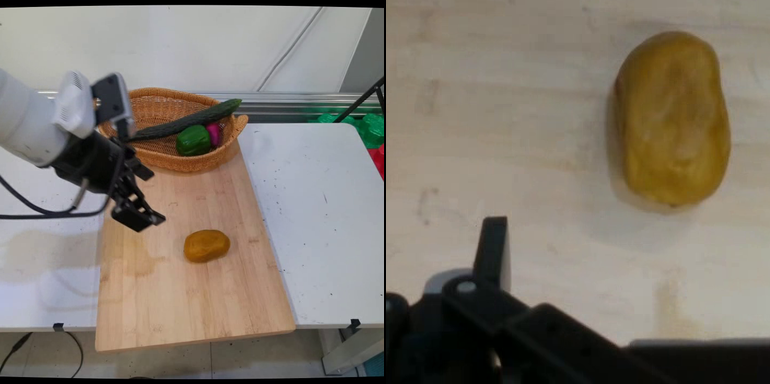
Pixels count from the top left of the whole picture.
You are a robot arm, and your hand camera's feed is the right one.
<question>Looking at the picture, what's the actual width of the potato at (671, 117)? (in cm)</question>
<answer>5.7 cm</answer>
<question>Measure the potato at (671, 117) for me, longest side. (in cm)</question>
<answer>9.4 cm</answer>
